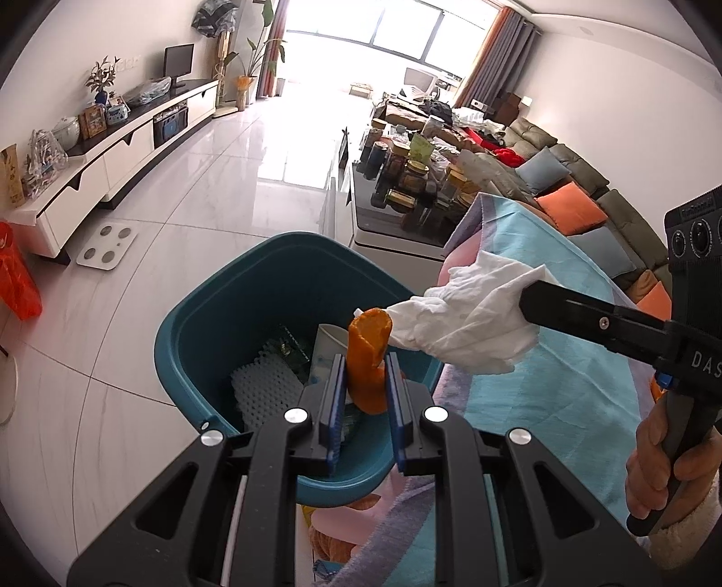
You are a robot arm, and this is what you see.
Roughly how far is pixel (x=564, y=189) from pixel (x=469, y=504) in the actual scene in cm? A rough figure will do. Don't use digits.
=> Two hundred fifteen centimetres
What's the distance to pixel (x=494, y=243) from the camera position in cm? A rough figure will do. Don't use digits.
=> Twenty-nine centimetres
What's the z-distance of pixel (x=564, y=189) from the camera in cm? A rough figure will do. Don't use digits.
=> One hundred fifty centimetres
